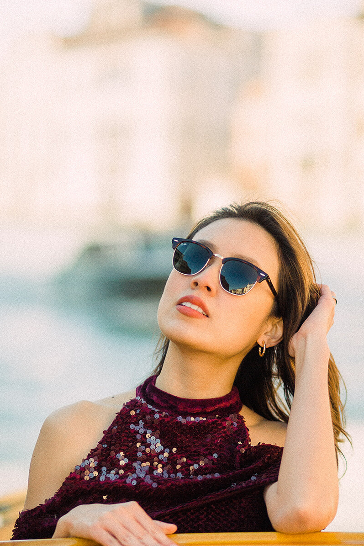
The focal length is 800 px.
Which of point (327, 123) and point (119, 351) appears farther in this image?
point (327, 123)

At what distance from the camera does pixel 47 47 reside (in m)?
48.8

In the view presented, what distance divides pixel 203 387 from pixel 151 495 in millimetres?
231

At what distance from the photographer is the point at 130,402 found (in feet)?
4.48

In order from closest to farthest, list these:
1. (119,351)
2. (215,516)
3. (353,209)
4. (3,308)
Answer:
(215,516) → (119,351) → (3,308) → (353,209)

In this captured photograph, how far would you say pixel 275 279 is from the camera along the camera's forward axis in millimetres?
1493

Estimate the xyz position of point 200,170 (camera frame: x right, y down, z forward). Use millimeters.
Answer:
(997, -5592, 43518)

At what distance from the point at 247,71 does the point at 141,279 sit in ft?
66.5

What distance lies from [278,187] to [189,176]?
7099mm

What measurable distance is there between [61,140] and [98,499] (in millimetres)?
47610

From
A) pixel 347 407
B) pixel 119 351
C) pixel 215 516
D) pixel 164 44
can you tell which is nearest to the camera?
pixel 215 516

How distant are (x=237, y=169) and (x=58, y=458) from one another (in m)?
44.0

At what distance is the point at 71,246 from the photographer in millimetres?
40232

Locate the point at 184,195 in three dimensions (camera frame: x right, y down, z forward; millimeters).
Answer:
(122, -4054, 42002)

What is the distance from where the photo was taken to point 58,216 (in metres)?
43.8

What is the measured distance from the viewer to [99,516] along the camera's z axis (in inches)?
41.4

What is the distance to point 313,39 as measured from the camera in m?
35.3

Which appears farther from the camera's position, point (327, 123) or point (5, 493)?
point (327, 123)

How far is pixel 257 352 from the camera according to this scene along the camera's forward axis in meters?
1.61

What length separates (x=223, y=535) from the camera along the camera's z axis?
1047mm

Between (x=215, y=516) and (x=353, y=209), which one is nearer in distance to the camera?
(x=215, y=516)

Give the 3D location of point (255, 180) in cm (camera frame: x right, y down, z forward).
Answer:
(396, -493, 4270)

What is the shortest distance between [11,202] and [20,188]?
0.96 m
